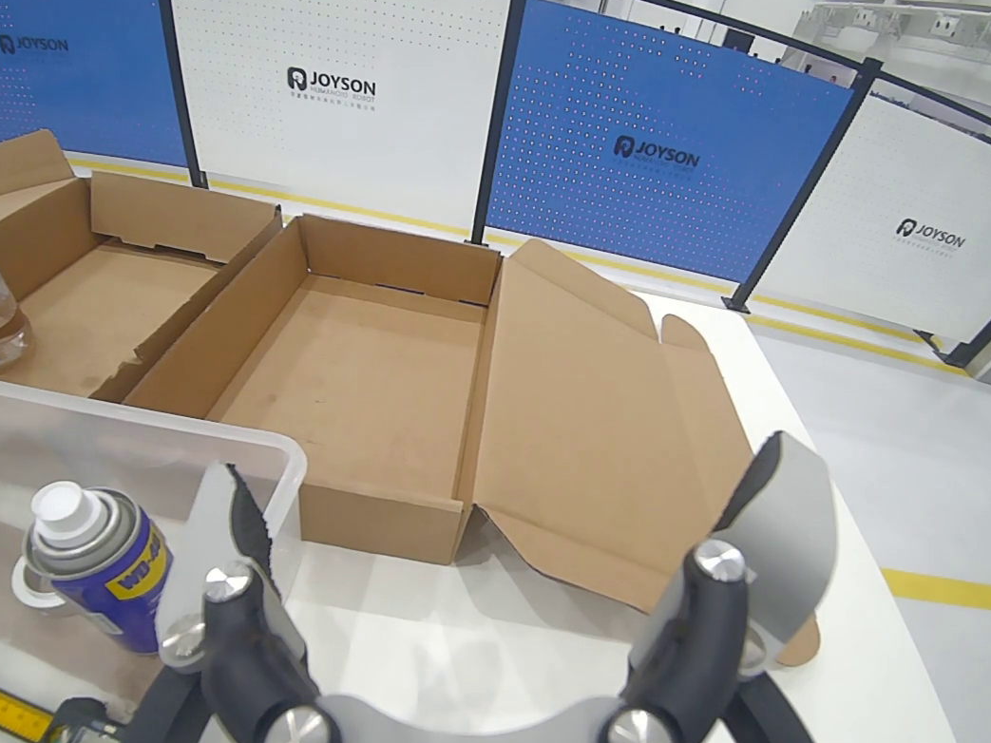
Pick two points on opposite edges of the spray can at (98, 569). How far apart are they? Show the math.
Real size ≈ 4.5 cm
Endpoints: (71, 602), (146, 514)
Apparent size = sqrt((146 - 71)^2 + (602 - 514)^2) = 116 px
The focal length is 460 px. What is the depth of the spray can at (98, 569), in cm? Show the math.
Depth = focal length * real size / apparent size = 460 * 4.5 / 116 = 17.8 cm
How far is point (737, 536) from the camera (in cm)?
8.2
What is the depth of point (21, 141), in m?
0.429
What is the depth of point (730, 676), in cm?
6.7
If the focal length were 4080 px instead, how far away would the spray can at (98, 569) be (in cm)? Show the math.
Depth = focal length * real size / apparent size = 4080 * 4.5 / 116 = 158.3 cm
